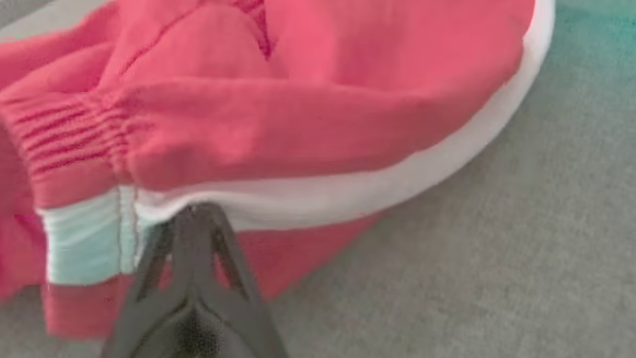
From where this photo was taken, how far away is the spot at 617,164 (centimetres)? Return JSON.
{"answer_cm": 22.6}
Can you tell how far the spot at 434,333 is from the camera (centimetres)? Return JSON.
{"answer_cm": 15.7}
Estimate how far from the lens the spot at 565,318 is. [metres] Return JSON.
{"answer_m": 0.169}
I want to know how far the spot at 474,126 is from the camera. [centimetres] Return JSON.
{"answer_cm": 18.9}
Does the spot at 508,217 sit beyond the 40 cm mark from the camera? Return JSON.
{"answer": false}
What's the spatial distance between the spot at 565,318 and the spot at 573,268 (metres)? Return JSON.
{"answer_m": 0.020}
